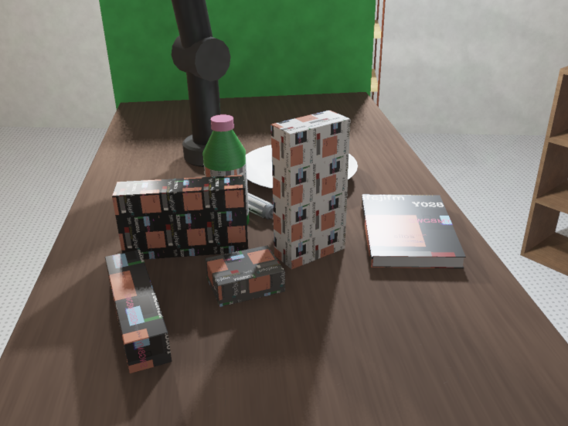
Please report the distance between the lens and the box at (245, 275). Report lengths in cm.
66.7 cm

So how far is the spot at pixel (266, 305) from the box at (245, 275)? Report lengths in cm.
4.2 cm

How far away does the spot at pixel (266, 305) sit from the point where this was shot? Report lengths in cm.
66.8 cm

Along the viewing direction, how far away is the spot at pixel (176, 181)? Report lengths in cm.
74.3 cm

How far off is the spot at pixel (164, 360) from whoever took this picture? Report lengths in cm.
58.2 cm

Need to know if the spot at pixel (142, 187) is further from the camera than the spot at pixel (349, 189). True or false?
false

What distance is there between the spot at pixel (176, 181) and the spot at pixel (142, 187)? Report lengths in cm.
4.4 cm

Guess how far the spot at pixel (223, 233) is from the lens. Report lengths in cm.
75.0 cm

